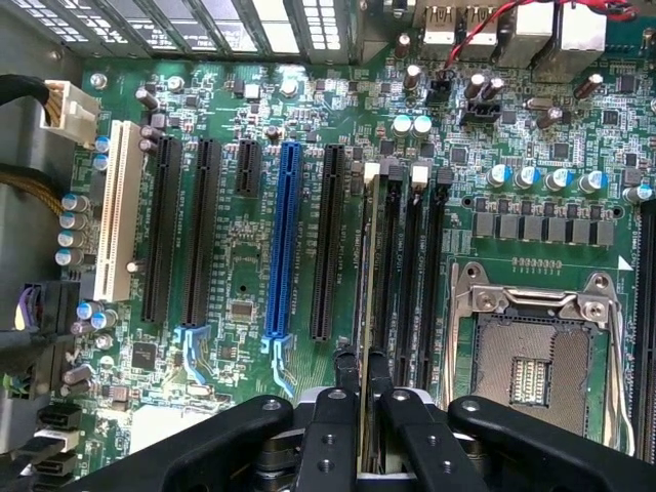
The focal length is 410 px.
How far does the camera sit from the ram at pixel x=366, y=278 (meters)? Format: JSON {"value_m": 0.188}
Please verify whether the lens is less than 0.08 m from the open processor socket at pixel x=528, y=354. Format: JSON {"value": false}
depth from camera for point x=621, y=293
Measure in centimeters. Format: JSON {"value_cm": 17.8}
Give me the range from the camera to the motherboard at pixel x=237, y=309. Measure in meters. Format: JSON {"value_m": 0.195}
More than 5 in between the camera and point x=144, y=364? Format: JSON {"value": true}
